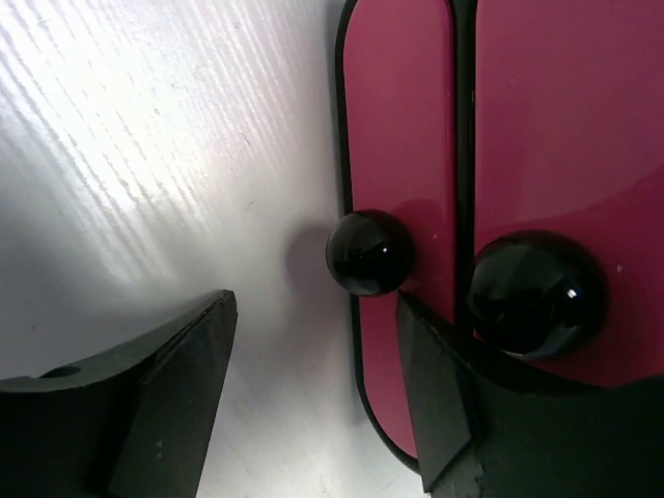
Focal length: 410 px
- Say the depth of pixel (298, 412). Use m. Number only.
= 0.177
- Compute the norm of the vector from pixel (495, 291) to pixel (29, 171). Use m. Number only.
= 0.124
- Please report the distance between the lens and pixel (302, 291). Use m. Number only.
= 0.168
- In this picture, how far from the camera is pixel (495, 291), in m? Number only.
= 0.088
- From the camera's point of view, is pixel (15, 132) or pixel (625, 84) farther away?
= pixel (15, 132)
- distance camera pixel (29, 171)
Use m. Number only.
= 0.109
